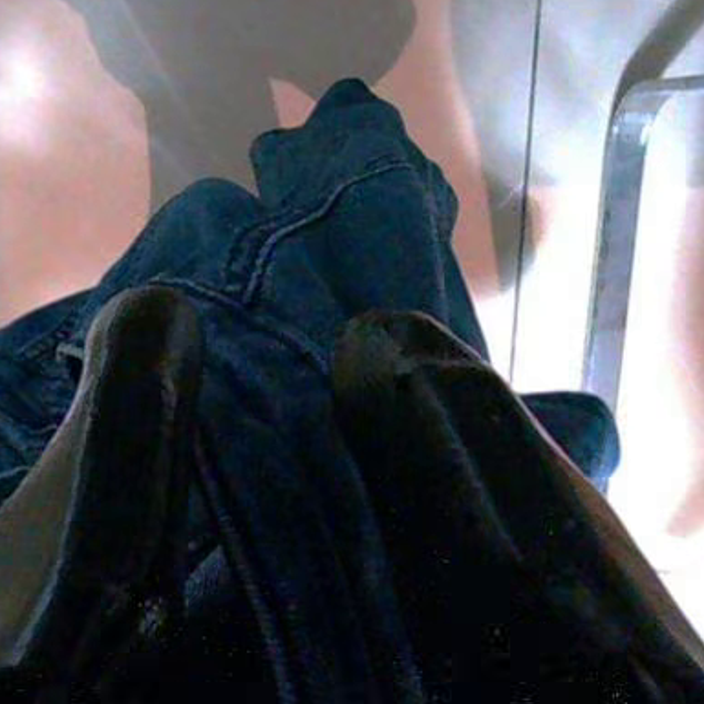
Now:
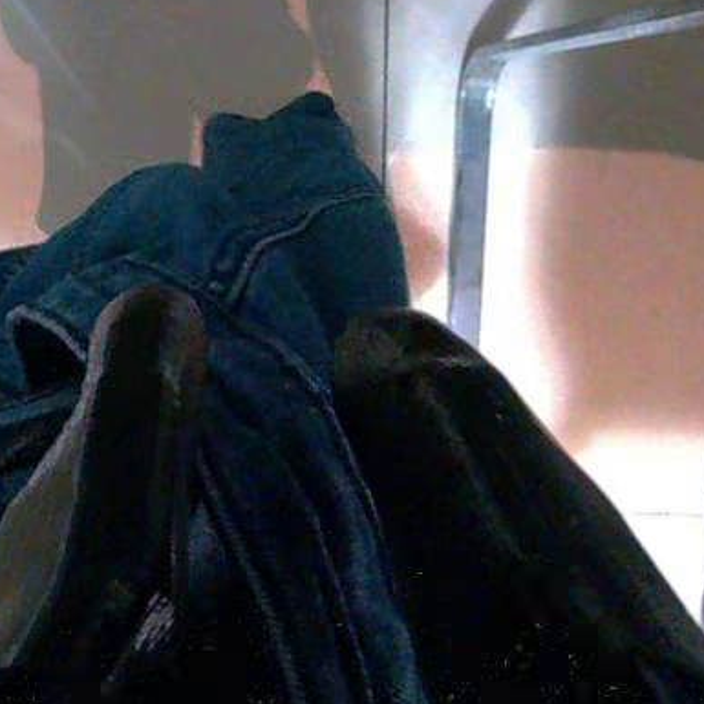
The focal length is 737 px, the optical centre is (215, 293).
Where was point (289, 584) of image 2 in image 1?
on the gripper
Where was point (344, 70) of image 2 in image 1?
[486, 102]
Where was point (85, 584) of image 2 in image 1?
on the gripper
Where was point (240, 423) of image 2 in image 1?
on the gripper
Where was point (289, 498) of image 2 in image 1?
on the gripper
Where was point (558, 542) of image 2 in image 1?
on the gripper
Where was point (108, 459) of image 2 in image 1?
on the gripper
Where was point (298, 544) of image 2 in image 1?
on the gripper
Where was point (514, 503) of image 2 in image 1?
on the gripper
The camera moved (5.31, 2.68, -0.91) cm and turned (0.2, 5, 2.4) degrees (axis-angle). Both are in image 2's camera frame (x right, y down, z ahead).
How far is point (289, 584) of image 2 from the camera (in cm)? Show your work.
Match in image 1: it moves with the camera, so can't triangulate
Estimated depth ~ 8.5 cm
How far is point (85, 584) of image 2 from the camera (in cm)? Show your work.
Match in image 1: it moves with the camera, so can't triangulate
Estimated depth ~ 5.9 cm
